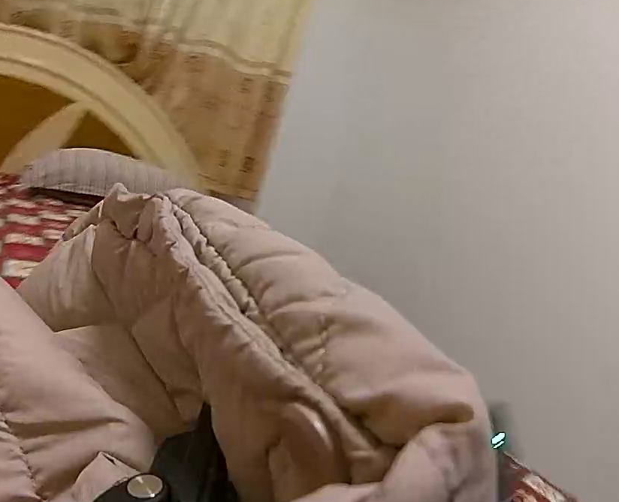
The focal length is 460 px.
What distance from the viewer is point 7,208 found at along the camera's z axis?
98.7 cm

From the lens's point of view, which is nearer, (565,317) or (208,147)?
(565,317)

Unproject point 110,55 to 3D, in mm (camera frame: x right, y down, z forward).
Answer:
(-737, -755, 1520)

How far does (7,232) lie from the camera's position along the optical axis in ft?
2.708

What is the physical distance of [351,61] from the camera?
215.1 centimetres

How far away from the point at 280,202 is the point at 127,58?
3.182ft

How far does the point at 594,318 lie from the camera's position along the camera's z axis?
124.3 cm

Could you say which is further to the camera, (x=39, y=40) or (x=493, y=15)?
(x=493, y=15)

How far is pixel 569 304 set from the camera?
132.3 cm

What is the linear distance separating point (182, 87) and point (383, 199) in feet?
3.260

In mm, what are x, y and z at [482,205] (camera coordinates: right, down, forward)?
(651, -176, 1646)

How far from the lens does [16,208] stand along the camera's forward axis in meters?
1.011

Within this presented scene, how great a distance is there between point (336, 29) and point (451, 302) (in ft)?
4.510

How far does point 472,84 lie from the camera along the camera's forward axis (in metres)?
1.735

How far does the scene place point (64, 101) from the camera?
4.742 feet

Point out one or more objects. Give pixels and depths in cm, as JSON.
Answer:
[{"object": "round cream headboard", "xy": [12, 76], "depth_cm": 129.9}, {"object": "grey pillow", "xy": [102, 170], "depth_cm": 132.0}, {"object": "beige quilted puffer coat", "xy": [275, 362], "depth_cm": 8.5}]

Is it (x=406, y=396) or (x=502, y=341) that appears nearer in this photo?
(x=406, y=396)

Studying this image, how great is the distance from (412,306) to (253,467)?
181.9 centimetres
